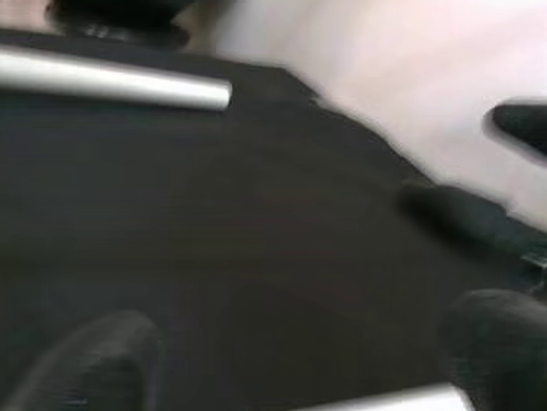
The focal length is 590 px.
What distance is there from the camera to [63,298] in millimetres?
333

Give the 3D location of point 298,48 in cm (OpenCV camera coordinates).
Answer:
(3.9, -24.5, 95.5)

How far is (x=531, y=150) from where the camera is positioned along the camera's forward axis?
31.2 centimetres

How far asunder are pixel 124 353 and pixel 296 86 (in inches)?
32.28

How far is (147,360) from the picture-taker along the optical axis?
89mm

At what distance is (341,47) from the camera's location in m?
0.885

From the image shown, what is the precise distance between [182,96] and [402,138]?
0.302 meters

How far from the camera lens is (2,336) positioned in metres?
0.297

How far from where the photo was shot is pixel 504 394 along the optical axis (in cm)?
8.0

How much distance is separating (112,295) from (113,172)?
0.534 ft

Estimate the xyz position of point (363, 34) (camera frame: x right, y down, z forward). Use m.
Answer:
(0.127, -0.239, 0.856)

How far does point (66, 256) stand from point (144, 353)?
301mm

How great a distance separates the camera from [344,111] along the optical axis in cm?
87.6

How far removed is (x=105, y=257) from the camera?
14.92 inches

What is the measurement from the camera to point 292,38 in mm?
965

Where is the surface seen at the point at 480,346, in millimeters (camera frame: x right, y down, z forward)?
(32, 22, 89)

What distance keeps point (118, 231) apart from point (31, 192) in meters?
0.073
